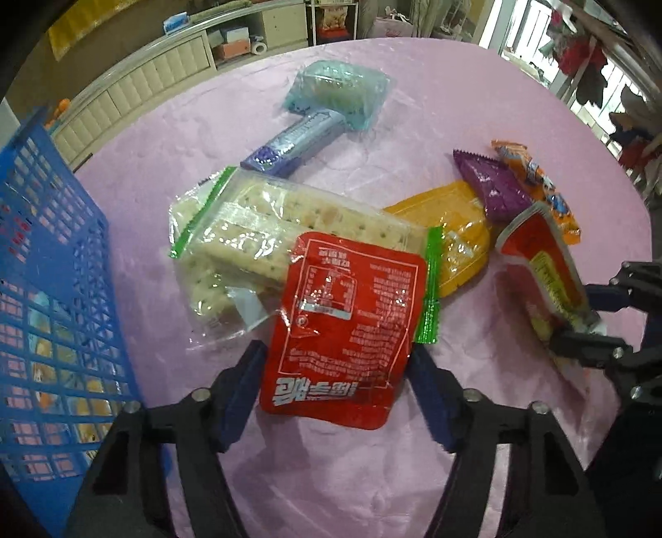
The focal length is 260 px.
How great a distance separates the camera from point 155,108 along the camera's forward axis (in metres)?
0.198

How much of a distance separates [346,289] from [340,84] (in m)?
0.150

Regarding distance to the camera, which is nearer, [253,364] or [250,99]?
[253,364]

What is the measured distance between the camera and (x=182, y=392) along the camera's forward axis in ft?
0.329

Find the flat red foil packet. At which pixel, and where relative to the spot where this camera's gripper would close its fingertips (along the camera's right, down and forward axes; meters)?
(346, 327), offset (0.005, -0.016, -0.037)

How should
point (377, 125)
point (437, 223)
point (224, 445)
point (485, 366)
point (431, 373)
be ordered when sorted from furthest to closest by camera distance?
point (377, 125) → point (437, 223) → point (485, 366) → point (431, 373) → point (224, 445)

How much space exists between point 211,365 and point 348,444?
73mm

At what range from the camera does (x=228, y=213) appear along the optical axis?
0.352ft

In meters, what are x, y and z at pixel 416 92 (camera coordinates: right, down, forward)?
(0.082, -0.186, 0.194)

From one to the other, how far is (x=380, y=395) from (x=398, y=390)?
12 mm

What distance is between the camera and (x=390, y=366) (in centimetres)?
9.6

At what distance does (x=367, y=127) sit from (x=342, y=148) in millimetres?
25

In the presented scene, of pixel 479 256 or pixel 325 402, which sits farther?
pixel 479 256

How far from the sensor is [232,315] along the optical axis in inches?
4.19

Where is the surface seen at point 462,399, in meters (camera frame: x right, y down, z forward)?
(0.043, 0.041, 0.070)

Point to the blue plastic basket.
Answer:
(50, 298)

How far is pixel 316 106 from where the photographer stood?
0.161m

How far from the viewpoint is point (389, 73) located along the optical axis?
20.8cm

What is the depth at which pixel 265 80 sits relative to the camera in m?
0.201
